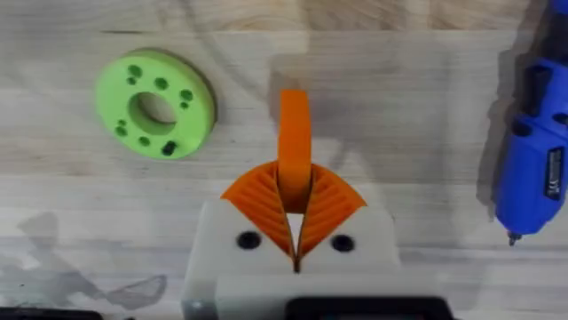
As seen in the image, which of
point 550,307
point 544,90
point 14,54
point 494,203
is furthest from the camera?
point 550,307

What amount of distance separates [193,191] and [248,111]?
0.360 feet

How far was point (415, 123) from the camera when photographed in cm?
26.8

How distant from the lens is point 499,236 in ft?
1.107

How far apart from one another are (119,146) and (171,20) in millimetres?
132

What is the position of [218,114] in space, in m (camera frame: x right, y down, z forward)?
(-0.058, -0.034, 0.273)

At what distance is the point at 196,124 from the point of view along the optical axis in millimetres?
255

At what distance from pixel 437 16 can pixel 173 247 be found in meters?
0.345

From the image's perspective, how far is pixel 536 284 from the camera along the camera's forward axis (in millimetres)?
376

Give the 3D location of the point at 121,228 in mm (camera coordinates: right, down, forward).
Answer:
(-186, 82, 362)

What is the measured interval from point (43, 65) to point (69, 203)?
0.155m

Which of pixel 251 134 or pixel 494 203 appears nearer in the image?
pixel 251 134

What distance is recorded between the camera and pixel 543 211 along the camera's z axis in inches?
10.22

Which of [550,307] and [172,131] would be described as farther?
[550,307]

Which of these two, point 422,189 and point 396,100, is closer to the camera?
point 396,100

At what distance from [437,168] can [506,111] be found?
70 millimetres

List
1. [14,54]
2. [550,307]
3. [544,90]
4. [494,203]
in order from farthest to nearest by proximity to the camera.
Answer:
[550,307] → [494,203] → [14,54] → [544,90]

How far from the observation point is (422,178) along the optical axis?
30.0 cm

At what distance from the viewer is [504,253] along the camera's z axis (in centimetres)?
35.1

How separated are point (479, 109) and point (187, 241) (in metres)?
0.317

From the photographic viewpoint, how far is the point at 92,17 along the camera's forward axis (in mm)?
232

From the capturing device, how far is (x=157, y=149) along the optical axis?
27.2 cm

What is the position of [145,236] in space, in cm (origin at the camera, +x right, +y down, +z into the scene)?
(-16.1, 9.3, 36.7)
